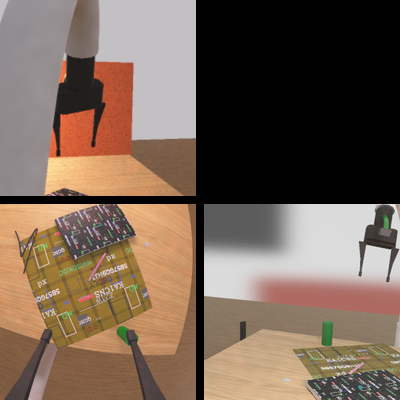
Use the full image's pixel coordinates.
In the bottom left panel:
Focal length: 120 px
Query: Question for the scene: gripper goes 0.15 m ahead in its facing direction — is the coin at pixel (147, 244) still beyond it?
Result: yes
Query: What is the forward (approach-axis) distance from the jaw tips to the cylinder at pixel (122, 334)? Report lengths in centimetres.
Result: 17.1 cm
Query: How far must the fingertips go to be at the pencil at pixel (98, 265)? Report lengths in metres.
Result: 0.296 m
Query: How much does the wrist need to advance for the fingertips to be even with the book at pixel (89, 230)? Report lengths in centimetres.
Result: 33.4 cm
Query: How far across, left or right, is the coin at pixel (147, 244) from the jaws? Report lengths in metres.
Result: 0.203 m to the right
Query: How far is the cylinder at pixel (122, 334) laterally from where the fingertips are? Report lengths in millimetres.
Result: 86 mm to the right
